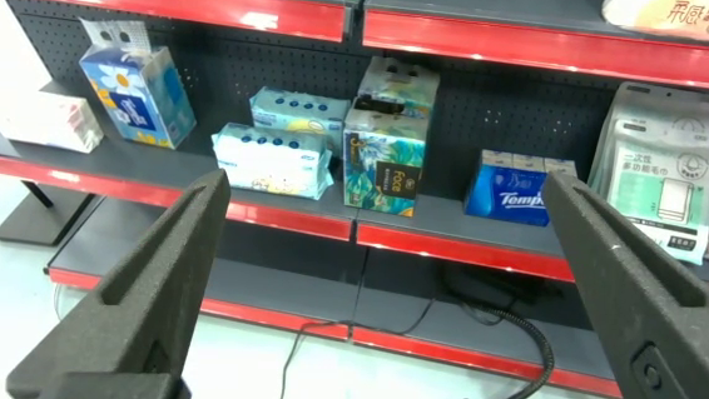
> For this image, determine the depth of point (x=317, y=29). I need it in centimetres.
48.2cm
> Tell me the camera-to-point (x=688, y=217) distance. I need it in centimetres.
69.9cm
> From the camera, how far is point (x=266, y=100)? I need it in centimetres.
82.2cm
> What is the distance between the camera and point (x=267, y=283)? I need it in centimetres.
102.1cm
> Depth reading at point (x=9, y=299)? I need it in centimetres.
110.2cm
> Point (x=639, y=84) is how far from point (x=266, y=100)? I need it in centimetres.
69.9cm
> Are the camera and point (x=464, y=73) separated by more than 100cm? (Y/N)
N
